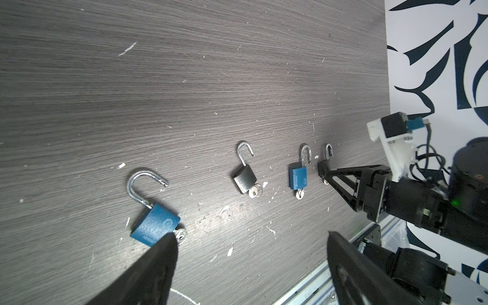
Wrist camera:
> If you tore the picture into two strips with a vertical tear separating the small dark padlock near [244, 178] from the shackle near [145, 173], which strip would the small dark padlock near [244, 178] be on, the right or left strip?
right
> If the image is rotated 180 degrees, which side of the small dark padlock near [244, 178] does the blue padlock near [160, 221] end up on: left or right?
right
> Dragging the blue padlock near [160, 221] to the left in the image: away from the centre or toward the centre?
away from the centre
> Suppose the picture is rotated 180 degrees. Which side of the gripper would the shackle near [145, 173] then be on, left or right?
right
